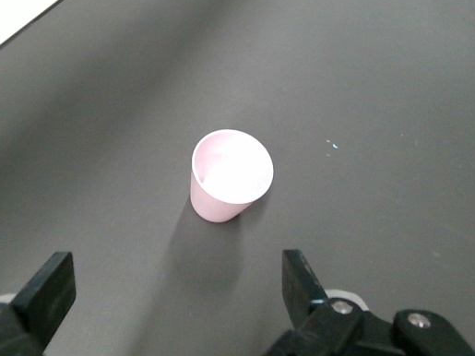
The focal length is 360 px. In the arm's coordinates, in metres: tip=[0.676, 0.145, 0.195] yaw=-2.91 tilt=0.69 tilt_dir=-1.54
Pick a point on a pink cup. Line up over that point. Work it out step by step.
Pink cup: pixel (230, 176)
Spot straight below the gripper: (159, 323)
Error right in the picture ≈ 0.069 m
Error up in the picture ≈ 0.146 m
Picture right, in the arm's axes = (cos(yaw), sin(yaw)) = (cos(-2.91), sin(-2.91)) = (-0.973, -0.230)
Picture up, in the arm's axes = (-sin(yaw), cos(yaw)) = (0.230, -0.973)
Move = error right · picture right + error up · picture up = 0.069 · (-0.973, -0.230) + 0.146 · (0.230, -0.973) = (-0.034, -0.158) m
New position = tip + move = (0.676, 0.145) + (-0.034, -0.158) = (0.642, -0.013) m
Length of the move = √((-0.034)² + (-0.158)²) = 0.162 m
Lined up to begin with (within 0.02 m)? 0.162 ≥ 0.02, so no
